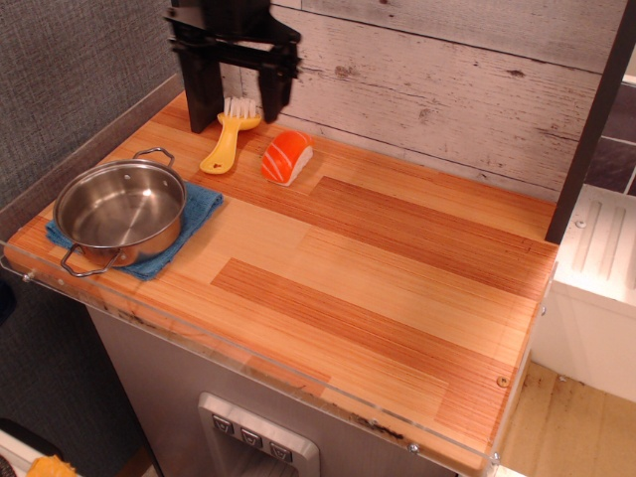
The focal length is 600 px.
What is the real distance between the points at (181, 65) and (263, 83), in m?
0.067
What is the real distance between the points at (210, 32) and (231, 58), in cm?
2.5
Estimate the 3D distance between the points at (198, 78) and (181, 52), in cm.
2.2
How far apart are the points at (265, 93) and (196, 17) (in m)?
0.070
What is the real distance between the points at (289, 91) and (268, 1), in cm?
6.3
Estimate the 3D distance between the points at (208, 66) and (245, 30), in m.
0.058
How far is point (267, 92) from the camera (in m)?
0.418
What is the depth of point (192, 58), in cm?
42.4
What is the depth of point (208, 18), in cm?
39.6
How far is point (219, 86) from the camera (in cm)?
46.9
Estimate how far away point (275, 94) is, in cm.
41.7
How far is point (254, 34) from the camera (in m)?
0.398
